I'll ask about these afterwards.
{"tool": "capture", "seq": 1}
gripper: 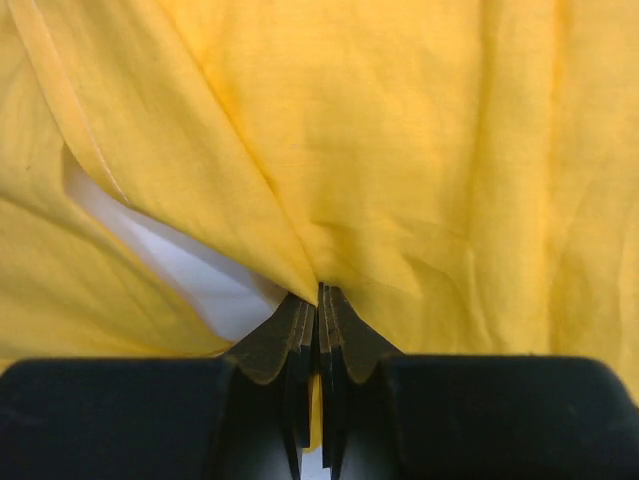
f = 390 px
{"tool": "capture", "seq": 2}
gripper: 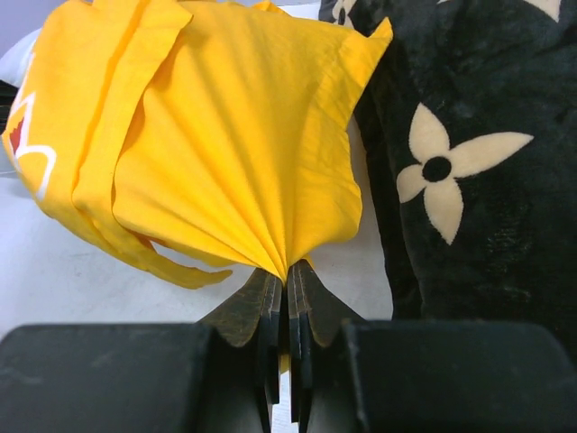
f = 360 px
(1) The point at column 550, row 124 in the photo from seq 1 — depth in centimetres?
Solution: 13.7
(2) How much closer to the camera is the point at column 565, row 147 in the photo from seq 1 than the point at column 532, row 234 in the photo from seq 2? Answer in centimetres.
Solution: 15.9
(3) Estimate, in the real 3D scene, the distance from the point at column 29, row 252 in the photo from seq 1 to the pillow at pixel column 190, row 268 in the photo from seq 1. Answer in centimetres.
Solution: 5.7
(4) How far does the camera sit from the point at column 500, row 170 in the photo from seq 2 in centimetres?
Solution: 32.4
